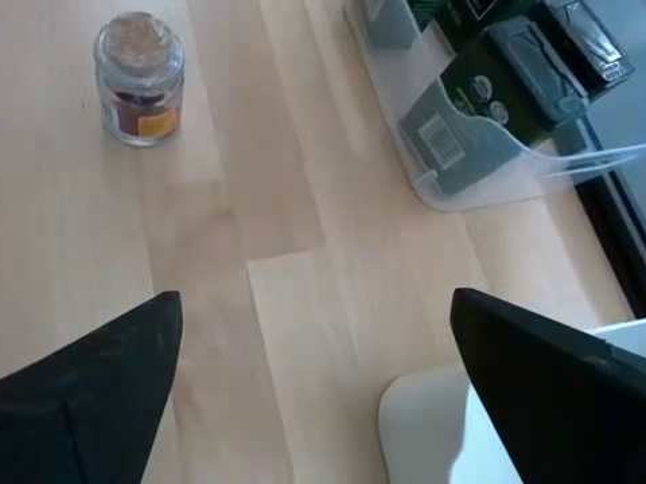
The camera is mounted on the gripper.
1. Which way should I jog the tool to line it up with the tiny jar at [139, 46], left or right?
left
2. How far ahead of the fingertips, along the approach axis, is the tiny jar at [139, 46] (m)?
0.109
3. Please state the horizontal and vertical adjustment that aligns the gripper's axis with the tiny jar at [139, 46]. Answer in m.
left: 0.068, then up: 0.069
